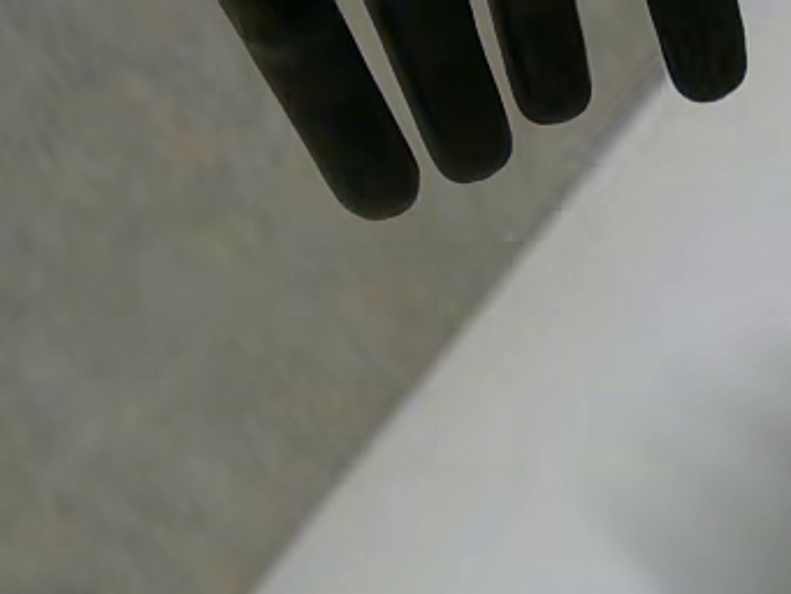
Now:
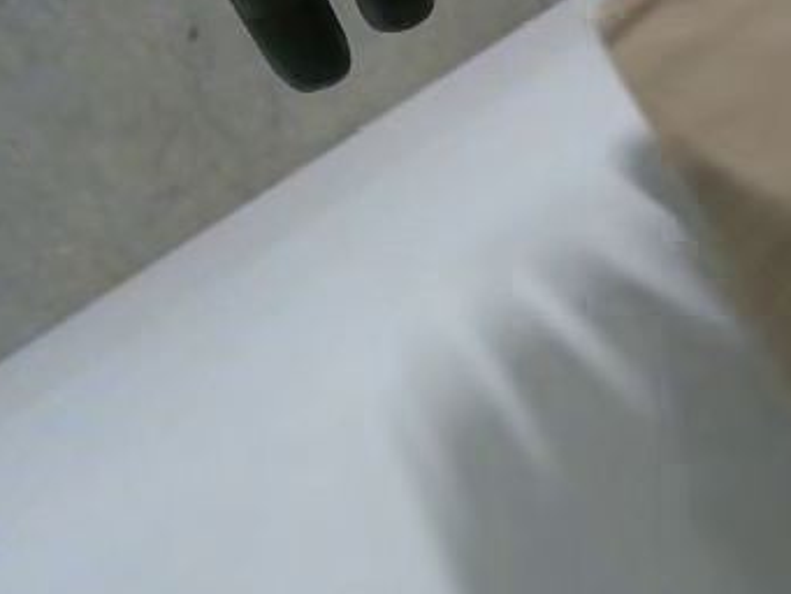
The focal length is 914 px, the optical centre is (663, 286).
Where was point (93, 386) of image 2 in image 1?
[468, 525]
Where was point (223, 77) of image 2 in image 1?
[432, 194]
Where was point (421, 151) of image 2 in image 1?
[678, 212]
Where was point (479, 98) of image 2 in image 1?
[702, 144]
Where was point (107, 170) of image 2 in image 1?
[355, 314]
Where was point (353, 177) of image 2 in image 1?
[609, 255]
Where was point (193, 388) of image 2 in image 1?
[616, 505]
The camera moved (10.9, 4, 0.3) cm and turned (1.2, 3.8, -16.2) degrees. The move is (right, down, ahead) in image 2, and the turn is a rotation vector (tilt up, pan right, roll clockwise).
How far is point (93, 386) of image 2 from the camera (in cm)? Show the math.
In image 1: (468, 525)
Lens distortion: small
Corrected for the turn = (468, 525) rotated by (-1.2, -3.8, 16.2) degrees = (340, 476)
Shift in x = 340 − 93 = 247 px
Pixels from centre = 340 − 663 = -323 px
Depth = (focal length × move right − pixels from centre × move ahead) ÷ shift = (914 × 10.9 − (-323) × 0.3) ÷ 247 = (9962.6 − (-96.9)) ÷ 247 = 10059.5 ÷ 247 = 40.7 cm
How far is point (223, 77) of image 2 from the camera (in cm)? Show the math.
In image 1: (432, 194)
Lens distortion: small
Corrected for the turn = (432, 194) rotated by (-1.2, -3.8, 16.2) degrees = (401, 141)
Shift in x = 401 − 223 = 178 px
Pixels from centre = 401 − 663 = -262 px
Depth = (focal length × move right − pixels from centre × move ahead) ÷ shift = (914 × 10.9 − (-262) × 0.3) ÷ 178 = (9962.6 − (-78.6)) ÷ 178 = 10041.2 ÷ 178 = 56.4 cm
